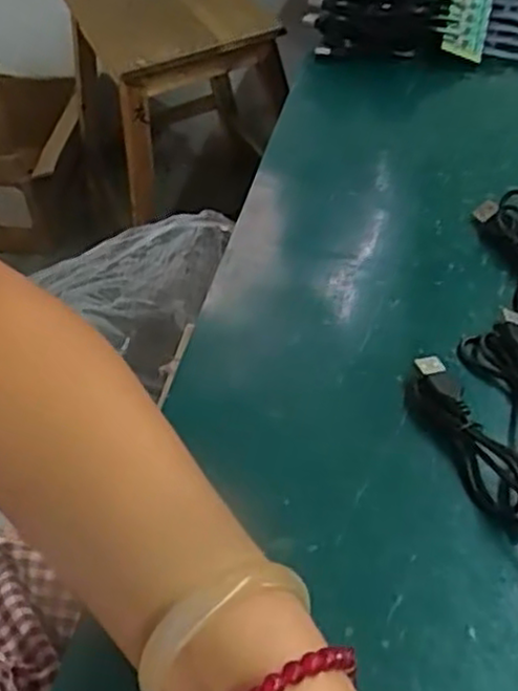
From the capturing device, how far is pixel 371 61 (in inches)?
23.05

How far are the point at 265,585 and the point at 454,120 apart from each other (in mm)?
410

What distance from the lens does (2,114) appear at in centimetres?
166.1

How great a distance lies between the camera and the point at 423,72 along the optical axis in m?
0.572

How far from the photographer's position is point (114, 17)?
3.934 ft

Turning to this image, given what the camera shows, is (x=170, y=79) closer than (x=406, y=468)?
No

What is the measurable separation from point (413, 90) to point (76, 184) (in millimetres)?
1028

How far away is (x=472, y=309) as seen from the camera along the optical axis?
1.320 feet

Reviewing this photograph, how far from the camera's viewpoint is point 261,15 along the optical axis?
1109 mm

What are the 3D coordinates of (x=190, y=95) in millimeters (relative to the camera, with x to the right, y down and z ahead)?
(-141, -507, 1493)

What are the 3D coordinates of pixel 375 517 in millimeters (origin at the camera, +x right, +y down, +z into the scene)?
(51, 76, 327)

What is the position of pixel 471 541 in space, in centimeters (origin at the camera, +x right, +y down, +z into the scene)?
(9.0, 8.3, 31.8)

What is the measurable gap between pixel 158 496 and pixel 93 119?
49.62 inches

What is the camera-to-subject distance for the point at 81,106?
1.378 meters

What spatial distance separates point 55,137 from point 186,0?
40.7 cm

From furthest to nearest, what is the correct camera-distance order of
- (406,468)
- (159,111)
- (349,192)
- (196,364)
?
(159,111) → (349,192) → (196,364) → (406,468)

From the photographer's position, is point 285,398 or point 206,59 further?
point 206,59

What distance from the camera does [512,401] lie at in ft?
1.199

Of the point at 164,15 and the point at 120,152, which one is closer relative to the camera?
the point at 164,15

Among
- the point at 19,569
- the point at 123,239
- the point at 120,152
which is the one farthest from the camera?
the point at 120,152

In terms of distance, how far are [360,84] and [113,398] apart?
409 millimetres

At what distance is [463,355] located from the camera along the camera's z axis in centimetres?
38.5

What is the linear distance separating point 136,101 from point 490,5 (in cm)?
62.6
